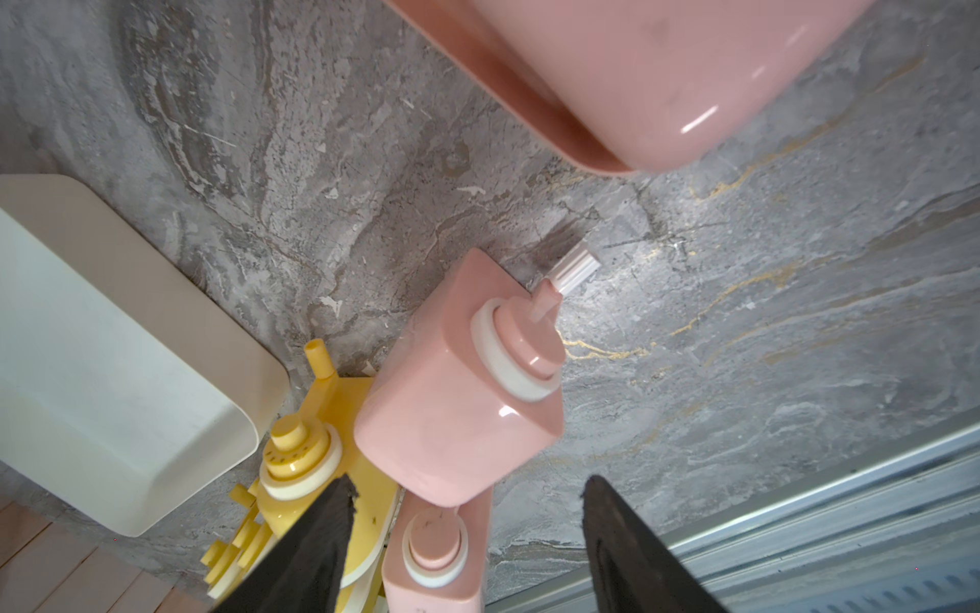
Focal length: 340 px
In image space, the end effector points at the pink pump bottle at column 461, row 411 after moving up.
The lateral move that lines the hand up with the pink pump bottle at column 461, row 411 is 0.4 cm left.
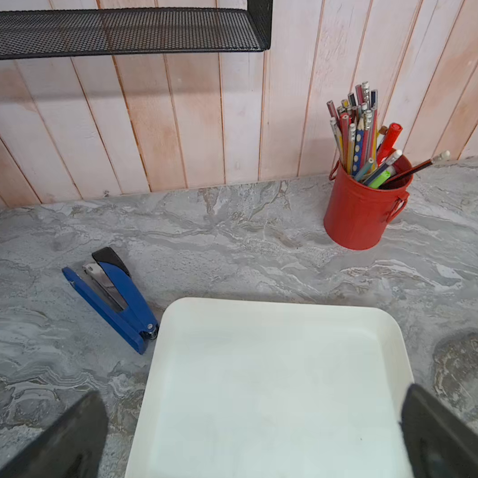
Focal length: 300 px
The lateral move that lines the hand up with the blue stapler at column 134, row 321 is 13.8 cm left.
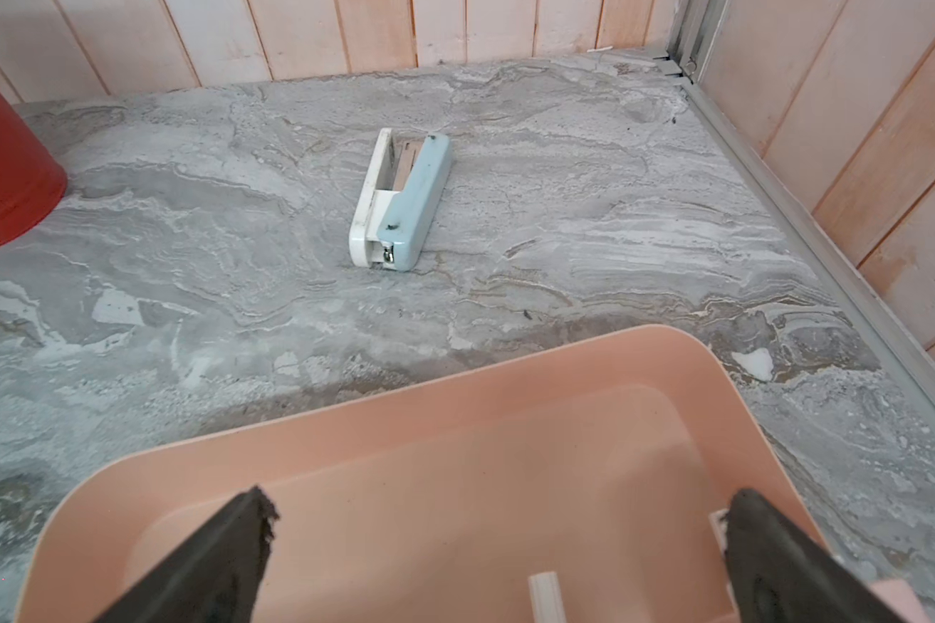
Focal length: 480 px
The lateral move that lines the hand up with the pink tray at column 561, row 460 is 2.8 cm right.
